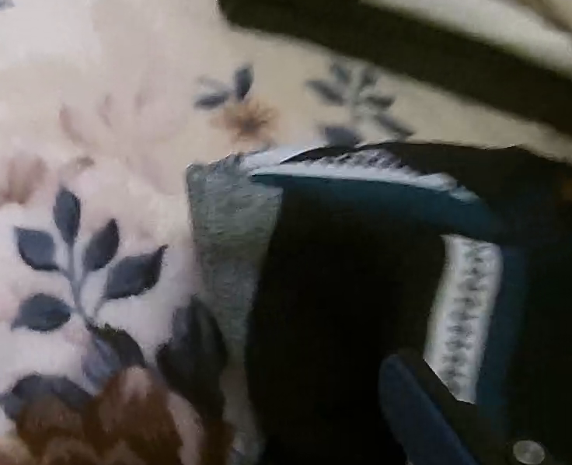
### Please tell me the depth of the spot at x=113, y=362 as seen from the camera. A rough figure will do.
7 inches

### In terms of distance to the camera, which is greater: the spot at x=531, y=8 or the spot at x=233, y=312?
The spot at x=531, y=8

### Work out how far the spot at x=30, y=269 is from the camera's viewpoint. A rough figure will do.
7 inches

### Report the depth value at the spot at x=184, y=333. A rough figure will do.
8 inches

